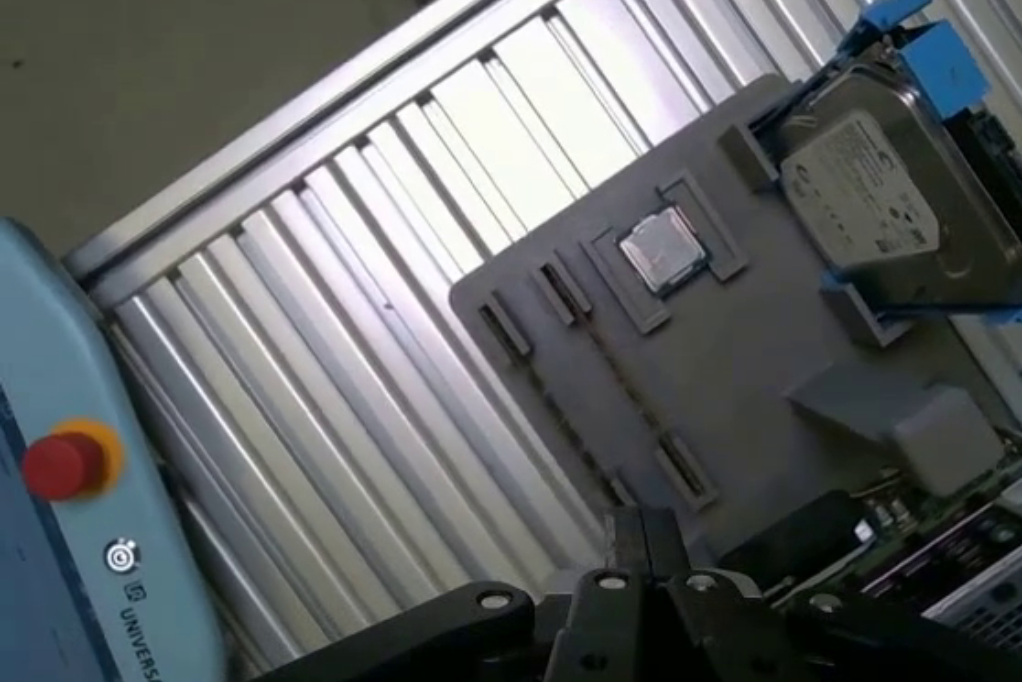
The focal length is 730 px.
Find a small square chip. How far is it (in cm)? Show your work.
Position in the image: (662, 246)
Edge pixels: (643, 219), (684, 280)
Size in pixels = sqrt((684 - 643)^2 + (280 - 219)^2) = 73 px
Real size: about 3.6 cm
Depth = focal length * real size / size in pixels = 730 * 3.6 / 73 = 36.0 cm
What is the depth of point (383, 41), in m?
0.37
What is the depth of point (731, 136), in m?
0.35
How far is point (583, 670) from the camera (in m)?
0.09
